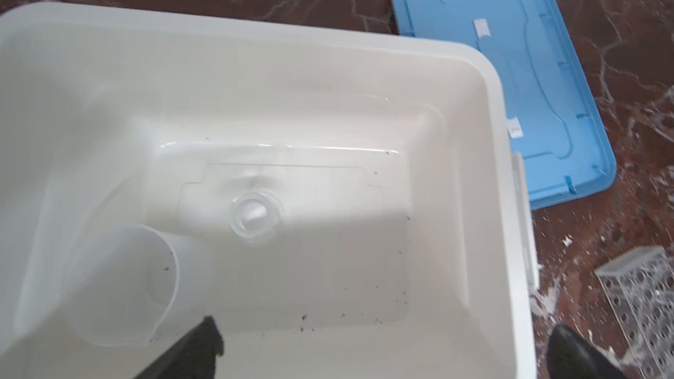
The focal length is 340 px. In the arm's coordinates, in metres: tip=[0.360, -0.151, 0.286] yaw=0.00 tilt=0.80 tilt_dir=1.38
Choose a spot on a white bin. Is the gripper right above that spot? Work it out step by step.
White bin: at (122, 117)
Going straight down, the gripper lands at: (325, 293)
Gap right in the image ≈ -0.181 m
Gap up in the image ≈ 0.138 m
Image right, in the arm's axes = (cos(yaw), sin(yaw)) = (cos(0.00), sin(0.00)) = (1.000, 0.000)
Image up, in the arm's axes = (-sin(yaw), cos(yaw)) = (0.000, 1.000)
Move = gap right * image right + gap up * image up = -0.181 * (1.000, 0.000) + 0.138 * (0.000, 1.000) = (-0.181, 0.138) m
Target = tip + move = (0.360, -0.151) + (-0.181, 0.138) = (0.179, -0.013) m
Distance to move = sqrt((-0.181)^2 + 0.138^2) = 0.228 m
Lined up (within 0.02 m)? 0.228 >= 0.02, so no
